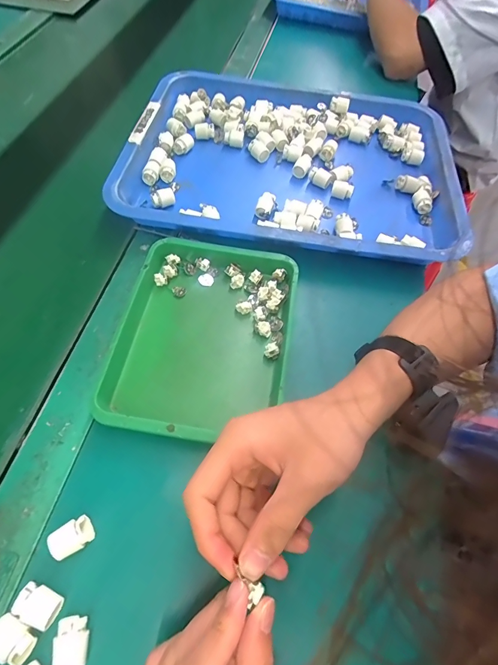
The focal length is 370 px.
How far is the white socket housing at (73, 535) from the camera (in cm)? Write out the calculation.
Edges: (48, 552), (92, 524)
Actual size ≈ 3.9 cm
Size in the image = √((92 - 48)² + (552 - 524)²) = 52 px
Distance = focal length × actual size / size in the image = 370 × 3.9 / 52 = 27.8 cm
